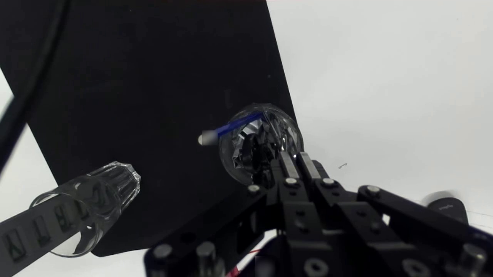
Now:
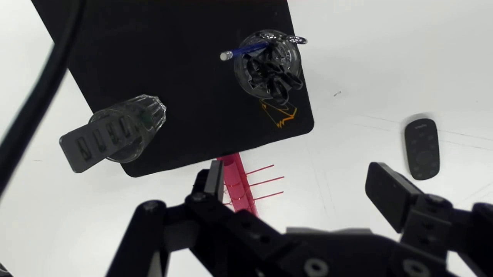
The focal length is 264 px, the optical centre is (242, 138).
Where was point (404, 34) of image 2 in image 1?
[418, 101]
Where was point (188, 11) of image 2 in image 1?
[170, 72]
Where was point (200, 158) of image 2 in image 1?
hidden
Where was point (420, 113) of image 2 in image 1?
[443, 191]
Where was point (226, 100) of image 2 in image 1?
[211, 169]
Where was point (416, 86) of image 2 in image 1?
[437, 159]
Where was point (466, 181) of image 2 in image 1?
out of view
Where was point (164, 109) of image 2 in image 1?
[137, 179]
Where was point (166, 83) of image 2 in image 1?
[141, 149]
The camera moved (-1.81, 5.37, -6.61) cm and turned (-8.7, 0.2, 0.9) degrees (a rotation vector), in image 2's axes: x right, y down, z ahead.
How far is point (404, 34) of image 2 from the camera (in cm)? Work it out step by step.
Match in image 1: (418, 101)
Lens distortion: small
Without the rotation = (418, 101) rotated by (8.7, -0.2, -0.9) degrees = (422, 56)
Shift in y = 56 - 34 = 22 px
Pixels from centre = 56 - 138 = -82 px
Depth = (focal length * move down - pixels from centre * move ahead) / shift = (264 * 5.37 - (-82) * (-6.61)) / 22 = (1417.68 - 542.02) / 22 = 875.66 / 22 = 39.8 cm
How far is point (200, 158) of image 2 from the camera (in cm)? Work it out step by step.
Match in image 1: hidden, so can't triangulate
Depth by eye: about 50.0 cm
